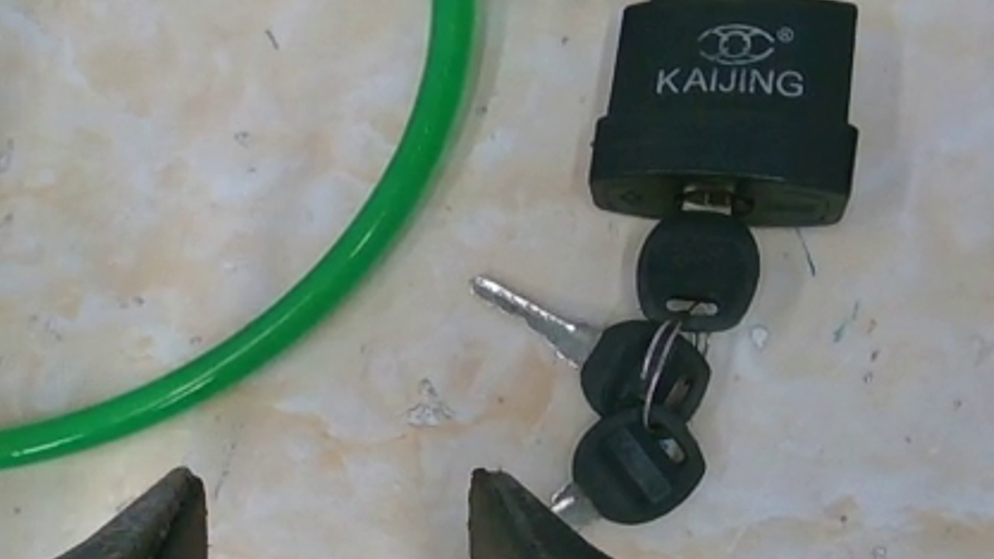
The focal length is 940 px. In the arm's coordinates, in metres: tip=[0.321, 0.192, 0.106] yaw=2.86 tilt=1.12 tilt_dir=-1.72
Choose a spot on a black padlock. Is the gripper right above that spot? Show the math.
Black padlock: at (725, 103)
Going straight down, the gripper lands at: (444, 524)
Error right in the image ≈ 0.071 m
Error up in the image ≈ 0.090 m
Image right, in the arm's axes = (cos(yaw), sin(yaw)) = (cos(2.86), sin(2.86)) = (-0.961, 0.278)
Image up, in the arm's axes = (-sin(yaw), cos(yaw)) = (-0.278, -0.961)
Move = error right × image right + error up × image up = 0.071 × (-0.961, 0.278) + 0.090 × (-0.278, -0.961) = (-0.093, -0.067) m
Goal = tip + move = (0.321, 0.192) + (-0.093, -0.067) = (0.228, 0.125) m
Distance to move = √((-0.093)² + (-0.067)²) = 0.115 m
Lined up (within 0.02 m)? 0.115 ≥ 0.02, so no
